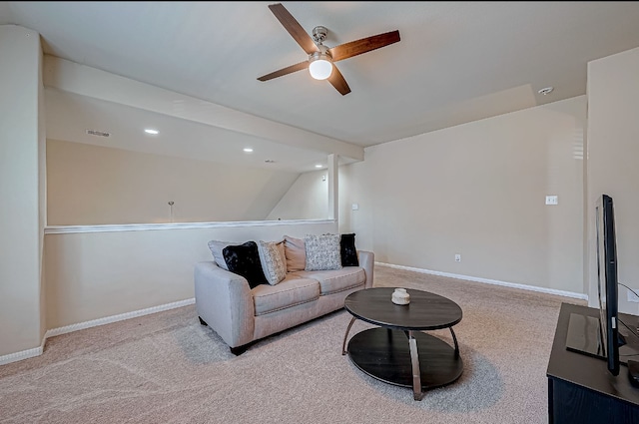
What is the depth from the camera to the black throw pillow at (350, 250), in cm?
310.0
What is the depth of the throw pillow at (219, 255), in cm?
252.0
